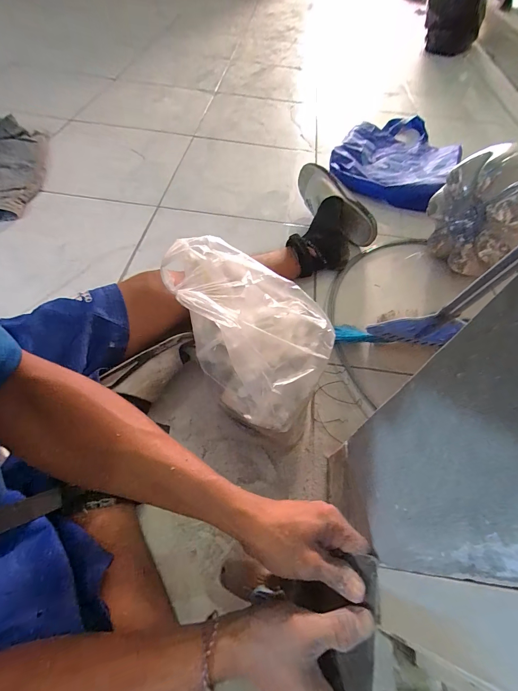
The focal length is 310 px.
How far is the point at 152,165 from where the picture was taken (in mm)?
983

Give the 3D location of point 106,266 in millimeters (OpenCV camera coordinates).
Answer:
(-331, -172, 676)

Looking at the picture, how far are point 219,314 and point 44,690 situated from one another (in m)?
0.331

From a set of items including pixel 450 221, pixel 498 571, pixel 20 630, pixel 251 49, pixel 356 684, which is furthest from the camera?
pixel 251 49

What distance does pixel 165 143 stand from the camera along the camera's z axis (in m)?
1.042

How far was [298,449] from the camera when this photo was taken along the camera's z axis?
1.577 feet

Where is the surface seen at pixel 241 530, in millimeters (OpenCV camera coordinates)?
(-15, 157, 264)

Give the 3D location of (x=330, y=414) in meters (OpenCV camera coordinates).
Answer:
(0.118, 0.114, 0.511)

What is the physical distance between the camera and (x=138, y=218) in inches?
30.94

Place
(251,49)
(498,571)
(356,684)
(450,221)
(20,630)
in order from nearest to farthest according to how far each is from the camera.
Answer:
(498,571) → (356,684) → (20,630) → (450,221) → (251,49)

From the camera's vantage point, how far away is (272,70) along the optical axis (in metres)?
1.512

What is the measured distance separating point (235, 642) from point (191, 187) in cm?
95.3

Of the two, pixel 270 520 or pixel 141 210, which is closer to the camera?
pixel 270 520

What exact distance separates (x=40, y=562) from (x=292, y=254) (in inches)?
23.16

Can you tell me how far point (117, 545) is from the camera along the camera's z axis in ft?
1.147

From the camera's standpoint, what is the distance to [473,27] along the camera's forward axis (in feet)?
5.400

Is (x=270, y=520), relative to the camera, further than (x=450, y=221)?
No

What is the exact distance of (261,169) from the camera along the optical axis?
0.947 metres

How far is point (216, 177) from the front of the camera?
35.53 inches

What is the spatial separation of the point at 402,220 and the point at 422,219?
0.052 metres

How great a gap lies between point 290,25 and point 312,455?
2716mm

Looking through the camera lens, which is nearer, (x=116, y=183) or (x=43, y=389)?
(x=43, y=389)

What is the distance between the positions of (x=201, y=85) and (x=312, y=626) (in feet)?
5.900
